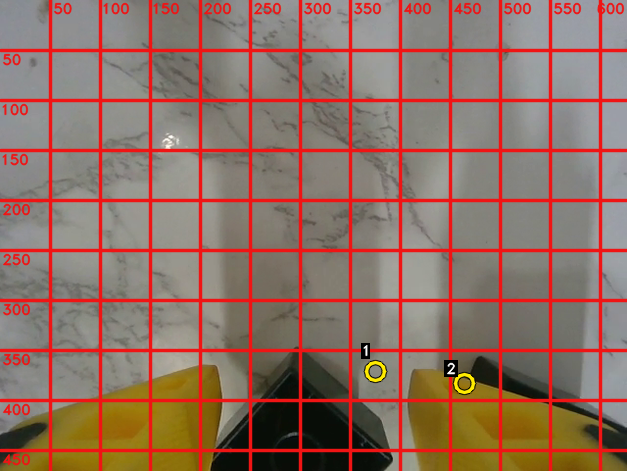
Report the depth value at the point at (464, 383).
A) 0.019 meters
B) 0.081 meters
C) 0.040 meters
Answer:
B
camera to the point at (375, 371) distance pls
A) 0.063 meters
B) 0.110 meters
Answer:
B
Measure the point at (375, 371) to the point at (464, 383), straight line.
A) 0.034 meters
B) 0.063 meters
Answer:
A
